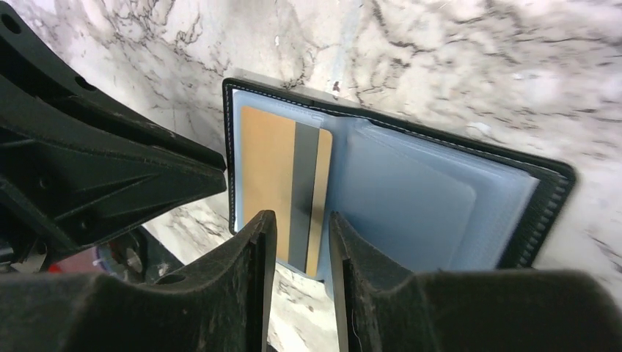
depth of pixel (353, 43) Estimated at 13.1 centimetres.
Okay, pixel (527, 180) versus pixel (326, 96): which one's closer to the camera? Pixel (527, 180) is nearer.
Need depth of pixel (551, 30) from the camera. Roughly 9.4 centimetres from the viewpoint.
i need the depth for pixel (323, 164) Roughly 14.7 centimetres from the viewpoint.
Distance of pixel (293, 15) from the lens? Estimated at 14.3 centimetres.
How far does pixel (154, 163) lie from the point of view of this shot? Around 15.2 centimetres.
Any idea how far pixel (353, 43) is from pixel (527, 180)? 8.3 centimetres or so.
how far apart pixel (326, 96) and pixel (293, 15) Around 3.9 centimetres, point to point.
